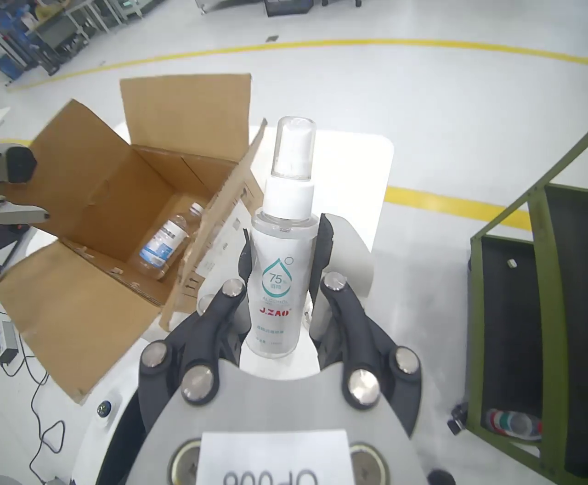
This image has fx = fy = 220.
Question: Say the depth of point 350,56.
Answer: ~166cm.

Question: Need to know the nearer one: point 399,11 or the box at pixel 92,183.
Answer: The box at pixel 92,183.

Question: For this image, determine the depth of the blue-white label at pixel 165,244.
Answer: ~45cm.

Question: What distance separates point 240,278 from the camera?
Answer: ~10cm.

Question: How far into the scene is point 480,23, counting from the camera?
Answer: ~152cm.

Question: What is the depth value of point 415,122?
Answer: ~126cm.

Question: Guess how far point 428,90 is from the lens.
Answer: ~134cm.

